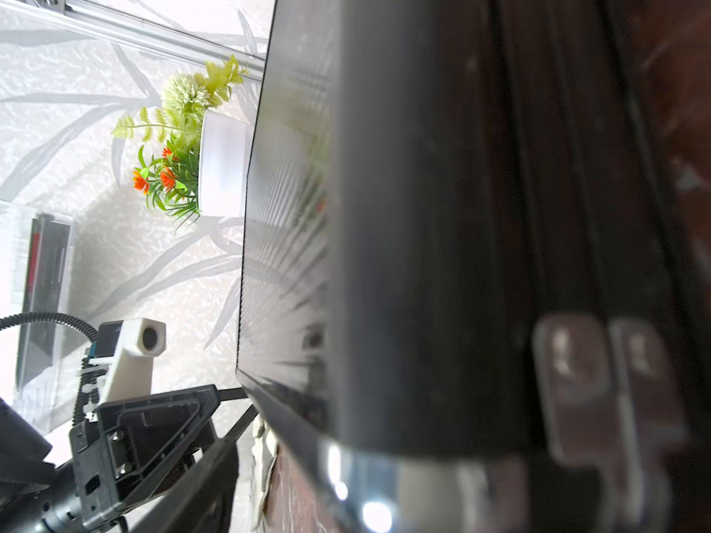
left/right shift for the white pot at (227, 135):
15.2 centimetres to the left
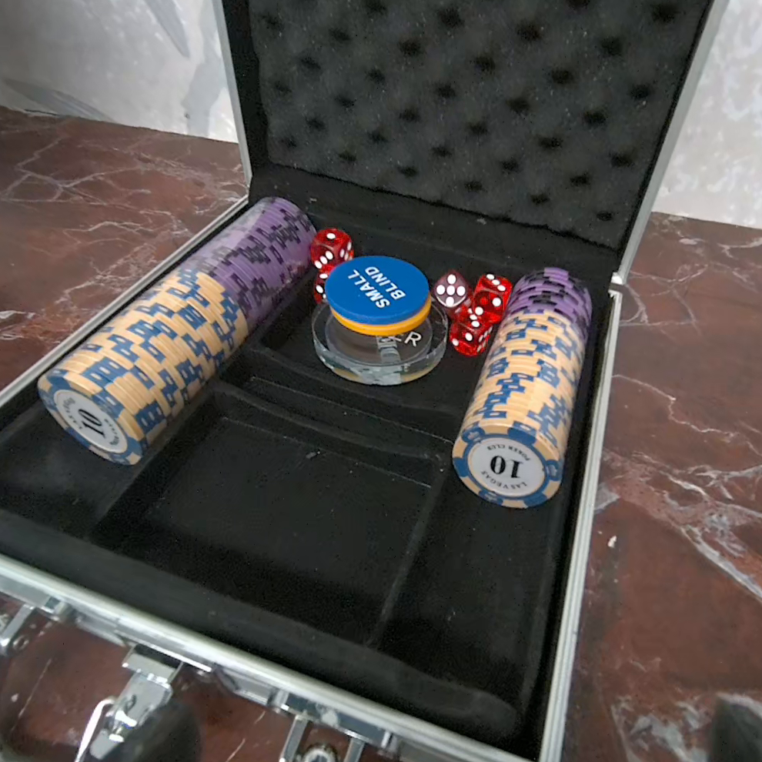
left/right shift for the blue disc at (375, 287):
3.7 centimetres to the left
